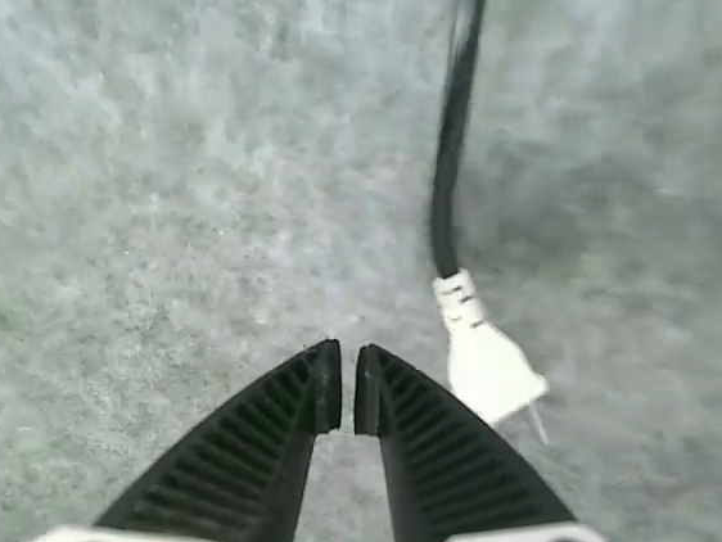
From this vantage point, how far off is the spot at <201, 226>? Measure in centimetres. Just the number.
14.4
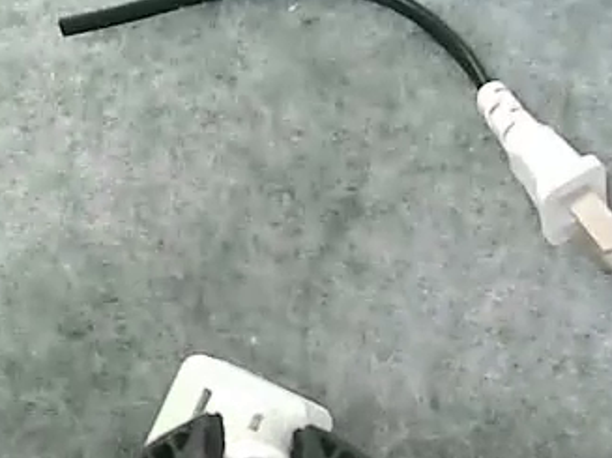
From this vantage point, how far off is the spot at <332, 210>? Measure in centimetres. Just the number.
20.1
